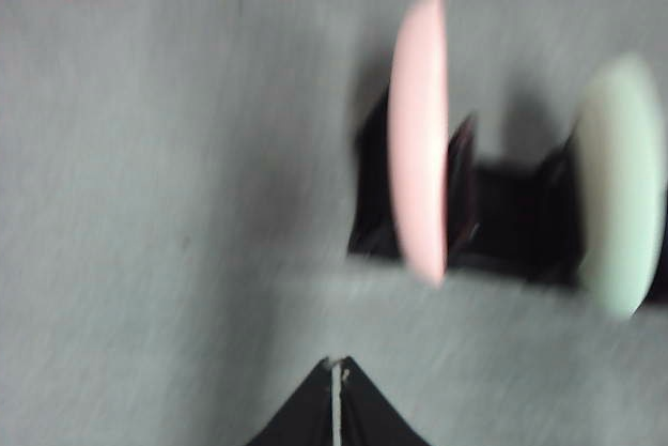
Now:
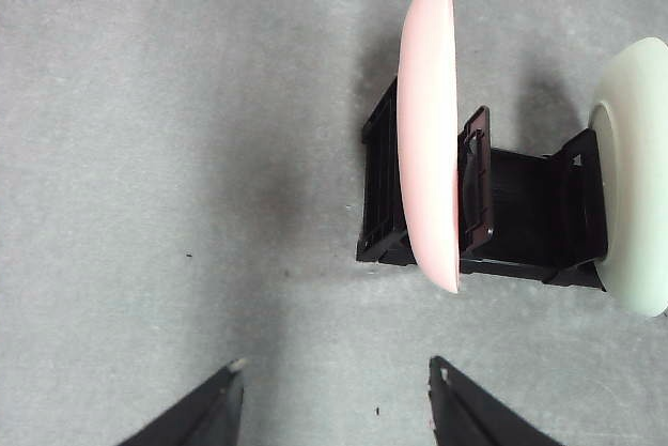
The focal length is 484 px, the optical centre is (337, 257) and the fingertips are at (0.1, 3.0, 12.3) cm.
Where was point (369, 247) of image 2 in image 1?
[360, 241]
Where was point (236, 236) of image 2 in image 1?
[233, 227]
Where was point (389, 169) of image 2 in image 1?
[380, 171]
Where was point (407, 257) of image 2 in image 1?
[396, 252]
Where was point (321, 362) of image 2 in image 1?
[311, 347]
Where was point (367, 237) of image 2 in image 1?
[358, 232]
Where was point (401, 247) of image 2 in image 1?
[390, 243]
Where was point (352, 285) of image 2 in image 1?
[343, 275]
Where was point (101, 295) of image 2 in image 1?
[99, 276]
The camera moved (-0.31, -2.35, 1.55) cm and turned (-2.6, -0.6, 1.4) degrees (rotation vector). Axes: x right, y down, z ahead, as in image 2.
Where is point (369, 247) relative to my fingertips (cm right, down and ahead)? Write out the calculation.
Same point in image 1: (360, 241)
Lens distortion: small
Corrected for the turn = (360, 241) rotated by (2.6, 0.6, -1.4) degrees = (364, 218)
Shift in y = 218 - 247 = -29 px
Pixels from centre = 218 - 257 = -39 px
Depth = (focal length × move down - pixels from centre × move ahead) / shift = (484 × (-2.35) - (-39) × 1.55) / (-29) = (-1137.4 - (-60.45)) / (-29) = -1076.95 / (-29) = 37.1 cm
Right of the camera = (x - centre x) × depth / focal length = (369 - 337) × 37.1 / 484 = 2.5 cm
Down from the camera = (y - centre y) × depth / focal length = (247 - 257) × 37.1 / 484 = -0.8 cm
Offset = (right, down, depth) - fingertips = (2.5, -0.8, 37.1) - (0.1, 3.0, 12.3) = (2.4, -3.8, 24.8) cm
Would closing now pinch that exact spot? no
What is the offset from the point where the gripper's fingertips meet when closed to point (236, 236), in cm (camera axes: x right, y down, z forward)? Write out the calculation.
Same point in image 1: (233, 227)
Lens distortion: small
Corrected for the turn = (233, 227) rotated by (2.6, 0.6, -1.4) degrees = (237, 207)
Shift in y = 207 - 236 = -29 px
Pixels from centre = 207 - 257 = -50 px
Depth = (focal length × move down - pixels from centre × move ahead) / shift = (484 × (-2.35) - (-50) × 1.55) / (-29) = (-1137.4 - (-77.5)) / (-29) = -1059.9 / (-29) = 36.5 cm
Right of the camera = (x - centre x) × depth / focal length = (236 - 337) × 36.5 / 484 = -7.6 cm
Down from the camera = (y - centre y) × depth / focal length = (236 - 257) × 36.5 / 484 = -1.6 cm
Offset = (right, down, depth) - fingertips = (-7.6, -1.6, 36.5) - (0.1, 3.0, 12.3) = (-7.7, -4.6, 24.2) cm
Would closing now pinch that exact spot? no
